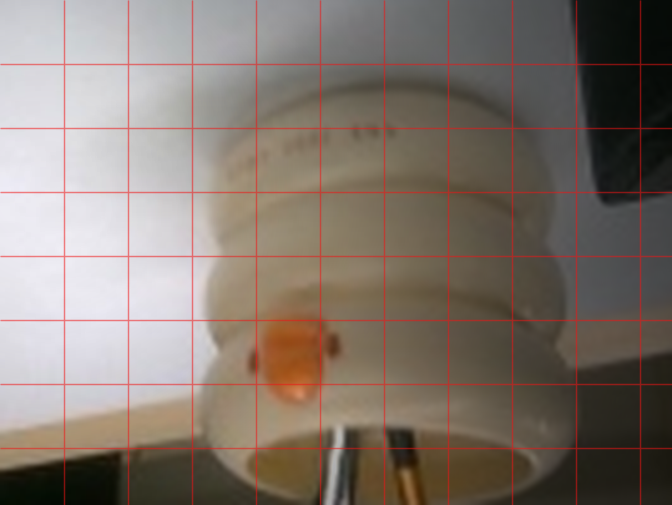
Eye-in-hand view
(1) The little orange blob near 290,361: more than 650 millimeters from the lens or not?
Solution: Nope
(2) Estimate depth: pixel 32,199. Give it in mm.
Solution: 367 millimeters
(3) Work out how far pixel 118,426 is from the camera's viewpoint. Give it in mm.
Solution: 639 millimeters
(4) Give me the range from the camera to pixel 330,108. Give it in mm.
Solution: 306 millimeters
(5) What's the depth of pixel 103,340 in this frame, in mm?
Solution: 472 millimeters
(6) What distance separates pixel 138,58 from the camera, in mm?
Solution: 301 millimeters
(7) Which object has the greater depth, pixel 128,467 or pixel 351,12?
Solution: Pixel 128,467
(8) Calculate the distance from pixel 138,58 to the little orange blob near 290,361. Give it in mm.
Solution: 96 millimeters
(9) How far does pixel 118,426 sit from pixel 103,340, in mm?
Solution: 181 millimeters
